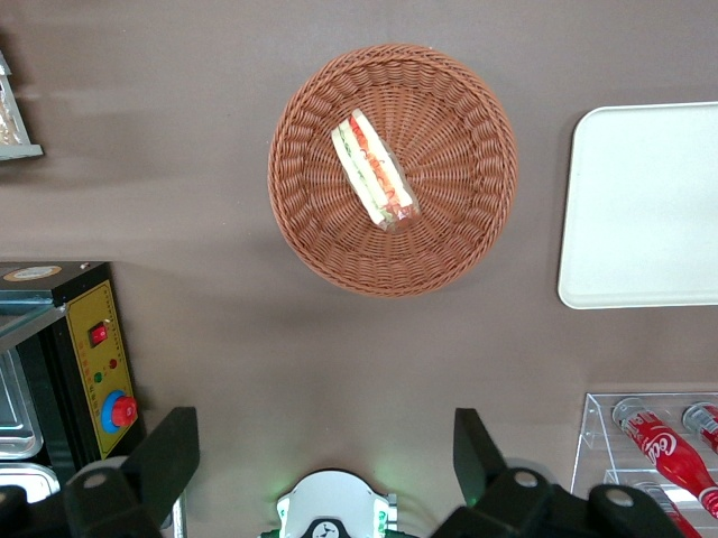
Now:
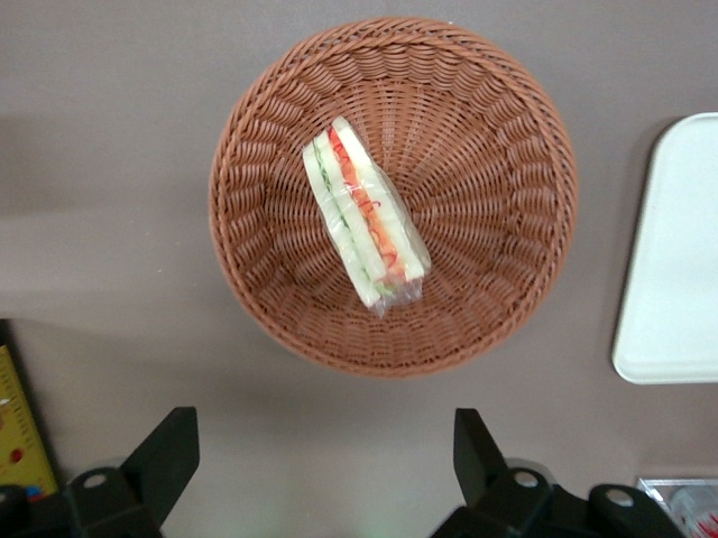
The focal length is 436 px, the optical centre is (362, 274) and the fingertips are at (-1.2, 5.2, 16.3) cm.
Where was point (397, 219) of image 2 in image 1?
[396, 171]
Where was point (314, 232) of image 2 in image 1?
[338, 191]
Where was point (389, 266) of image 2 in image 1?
[390, 198]
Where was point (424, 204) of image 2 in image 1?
[415, 171]
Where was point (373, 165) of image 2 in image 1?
[379, 138]
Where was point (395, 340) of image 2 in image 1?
[395, 271]
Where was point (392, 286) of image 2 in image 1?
[392, 211]
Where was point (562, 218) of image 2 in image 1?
[508, 176]
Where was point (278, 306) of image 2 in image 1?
[312, 244]
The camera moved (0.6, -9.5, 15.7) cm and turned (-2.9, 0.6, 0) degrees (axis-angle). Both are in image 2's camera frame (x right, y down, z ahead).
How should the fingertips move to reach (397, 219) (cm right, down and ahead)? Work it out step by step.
Match in image 1: (396, 171)
Lens distortion: small
Without the rotation = (396, 171) rotated by (2.9, -0.6, 0) degrees = (392, 147)
Shift in y = 147 - 219 = -72 px
Pixels from centre = 147 - 274 = -127 px
Depth = (focal length × move down - pixels from centre × move ahead) / shift = (436 × (-9.5) - (-127) × 15.7) / (-72) = (-4142 - (-1993.9)) / (-72) = -2148.1 / (-72) = 29.8 cm
Right of the camera = (x - centre x) × depth / focal length = (397 - 362) × 29.8 / 436 = 2.4 cm
Down from the camera = (y - centre y) × depth / focal length = (219 - 274) × 29.8 / 436 = -3.8 cm
Offset = (right, down, depth) - fingertips = (2.4, -3.8, 29.8) - (-1.2, 5.2, 16.3) = (3.6, -9.0, 13.5) cm
Between the fingers? no
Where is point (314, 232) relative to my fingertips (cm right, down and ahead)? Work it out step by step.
Match in image 1: (338, 191)
Lens distortion: small
Without the rotation = (338, 191) rotated by (2.9, -0.6, 0) degrees = (333, 168)
Shift in y = 168 - 232 = -64 px
Pixels from centre = 168 - 274 = -106 px
Depth = (focal length × move down - pixels from centre × move ahead) / shift = (436 × (-9.5) - (-106) × 15.7) / (-64) = (-4142 - (-1664.2)) / (-64) = -2477.8 / (-64) = 38.7 cm
Right of the camera = (x - centre x) × depth / focal length = (314 - 362) × 38.7 / 436 = -4.3 cm
Down from the camera = (y - centre y) × depth / focal length = (232 - 274) × 38.7 / 436 = -3.7 cm
Offset = (right, down, depth) - fingertips = (-4.3, -3.7, 38.7) - (-1.2, 5.2, 16.3) = (-3.1, -8.9, 22.4) cm
Between the fingers? no
